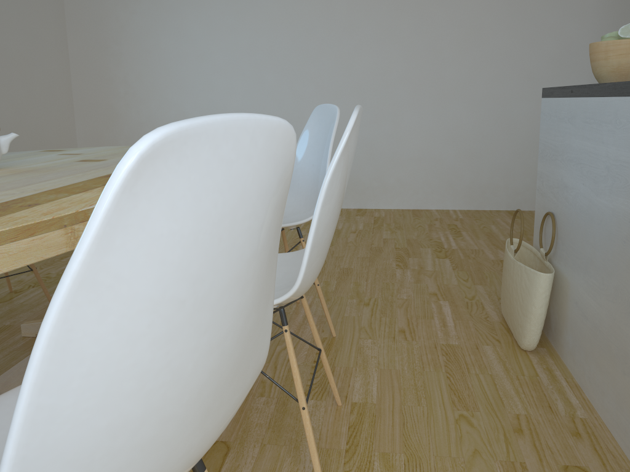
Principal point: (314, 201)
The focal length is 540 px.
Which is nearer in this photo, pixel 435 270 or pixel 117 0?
pixel 435 270

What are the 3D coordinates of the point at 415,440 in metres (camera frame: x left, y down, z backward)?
(-0.27, 0.65, -1.48)

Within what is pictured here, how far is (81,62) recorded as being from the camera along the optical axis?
4752mm

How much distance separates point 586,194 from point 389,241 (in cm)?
192

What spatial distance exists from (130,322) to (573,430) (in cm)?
147

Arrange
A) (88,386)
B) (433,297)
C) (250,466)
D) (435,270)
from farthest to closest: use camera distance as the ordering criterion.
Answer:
(435,270)
(433,297)
(250,466)
(88,386)

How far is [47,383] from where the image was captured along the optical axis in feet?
1.40

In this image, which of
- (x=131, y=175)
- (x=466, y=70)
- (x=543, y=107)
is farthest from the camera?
(x=466, y=70)

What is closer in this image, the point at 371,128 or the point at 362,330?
the point at 362,330

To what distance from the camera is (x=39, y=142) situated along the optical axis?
14.3 feet

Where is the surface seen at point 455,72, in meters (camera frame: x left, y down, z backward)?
(-1.12, -1.04, -4.36)

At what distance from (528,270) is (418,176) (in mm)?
2670

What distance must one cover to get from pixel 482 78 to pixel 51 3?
3576 mm

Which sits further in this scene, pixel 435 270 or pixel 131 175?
pixel 435 270

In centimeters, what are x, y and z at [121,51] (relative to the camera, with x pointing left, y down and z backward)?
(167, -129, -469)

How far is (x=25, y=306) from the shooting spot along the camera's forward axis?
250 centimetres

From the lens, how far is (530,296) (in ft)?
6.24

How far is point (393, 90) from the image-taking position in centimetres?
444

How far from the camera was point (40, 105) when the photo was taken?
172 inches

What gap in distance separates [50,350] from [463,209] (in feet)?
14.3

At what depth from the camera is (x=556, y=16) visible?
13.7 feet

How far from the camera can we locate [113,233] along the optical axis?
42 cm

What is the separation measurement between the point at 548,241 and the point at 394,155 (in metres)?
2.51
